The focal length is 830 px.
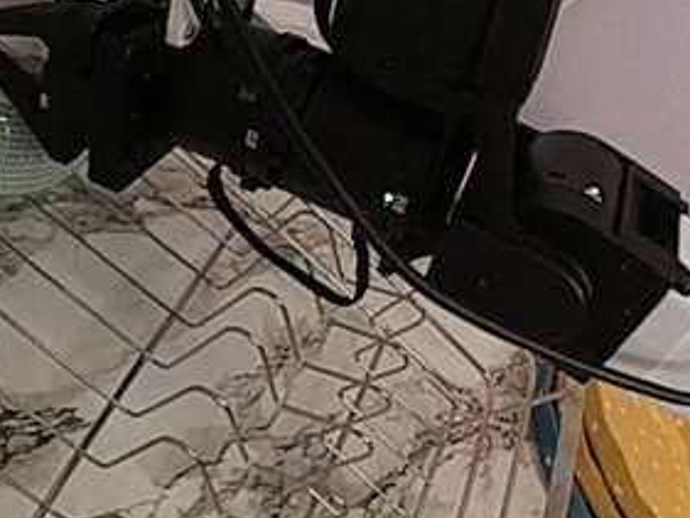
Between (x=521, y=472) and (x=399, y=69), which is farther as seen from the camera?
(x=521, y=472)

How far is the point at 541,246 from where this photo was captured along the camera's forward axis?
265mm

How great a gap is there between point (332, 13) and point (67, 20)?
0.094 metres

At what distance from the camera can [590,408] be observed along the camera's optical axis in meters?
0.542

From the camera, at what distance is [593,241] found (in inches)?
10.26

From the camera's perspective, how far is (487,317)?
27.7cm

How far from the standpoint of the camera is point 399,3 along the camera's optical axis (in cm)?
24.4

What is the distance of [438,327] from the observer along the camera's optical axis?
0.566 metres

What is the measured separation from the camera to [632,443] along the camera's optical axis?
575 mm

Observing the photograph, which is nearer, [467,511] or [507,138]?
[507,138]

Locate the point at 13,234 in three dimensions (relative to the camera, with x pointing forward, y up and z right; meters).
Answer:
(0.382, 0.015, -0.160)

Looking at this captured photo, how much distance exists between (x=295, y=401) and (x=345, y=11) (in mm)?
247

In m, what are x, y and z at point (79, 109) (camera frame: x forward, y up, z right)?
(0.293, 0.057, -0.096)

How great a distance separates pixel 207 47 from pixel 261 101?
0.095 feet

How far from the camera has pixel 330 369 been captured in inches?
18.73

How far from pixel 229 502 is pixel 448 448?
17.5 centimetres

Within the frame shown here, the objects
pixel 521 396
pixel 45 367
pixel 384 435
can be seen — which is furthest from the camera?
pixel 521 396

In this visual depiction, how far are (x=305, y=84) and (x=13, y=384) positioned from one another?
0.599ft

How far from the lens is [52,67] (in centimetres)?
28.6

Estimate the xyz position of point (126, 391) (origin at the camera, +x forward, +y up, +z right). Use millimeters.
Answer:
(378, -62, -103)

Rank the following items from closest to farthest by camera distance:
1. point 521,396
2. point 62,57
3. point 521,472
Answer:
1. point 62,57
2. point 521,472
3. point 521,396

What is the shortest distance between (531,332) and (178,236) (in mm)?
237

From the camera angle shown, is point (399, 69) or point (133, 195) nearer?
point (399, 69)
